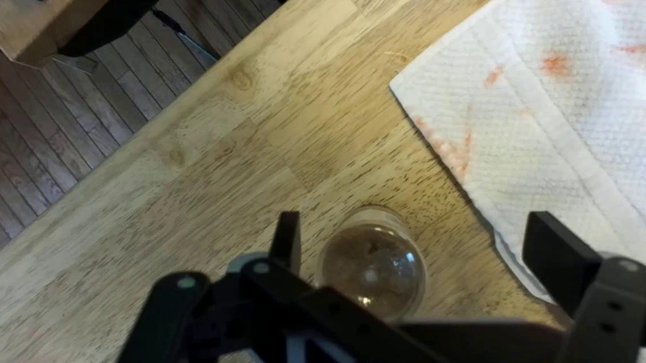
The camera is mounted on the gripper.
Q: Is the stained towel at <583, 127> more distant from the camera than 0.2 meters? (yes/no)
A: yes
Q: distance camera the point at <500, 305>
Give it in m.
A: I'd estimate 0.264 meters.
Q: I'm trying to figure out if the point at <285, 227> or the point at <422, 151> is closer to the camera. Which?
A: The point at <285, 227> is nearer.
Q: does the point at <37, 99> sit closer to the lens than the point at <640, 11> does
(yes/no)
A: no
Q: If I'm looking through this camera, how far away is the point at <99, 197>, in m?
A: Roughly 0.299 meters.
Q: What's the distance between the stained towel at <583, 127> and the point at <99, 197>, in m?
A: Estimated: 0.322 meters.
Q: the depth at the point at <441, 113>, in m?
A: 0.258 meters or so.
